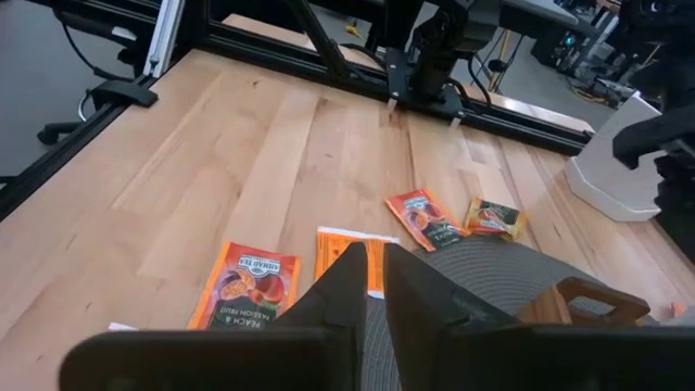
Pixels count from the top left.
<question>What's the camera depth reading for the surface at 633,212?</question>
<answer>469 mm.</answer>
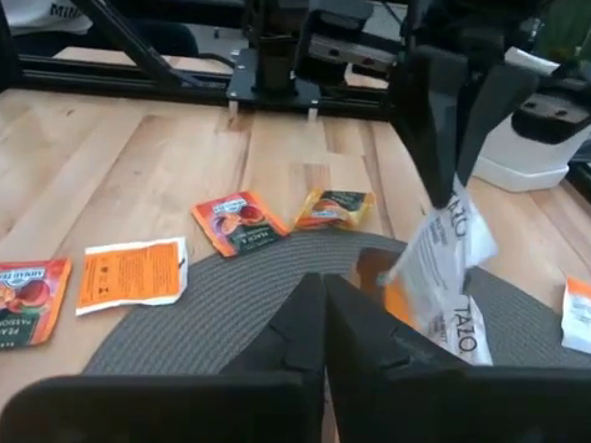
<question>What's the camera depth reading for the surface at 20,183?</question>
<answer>373 mm.</answer>
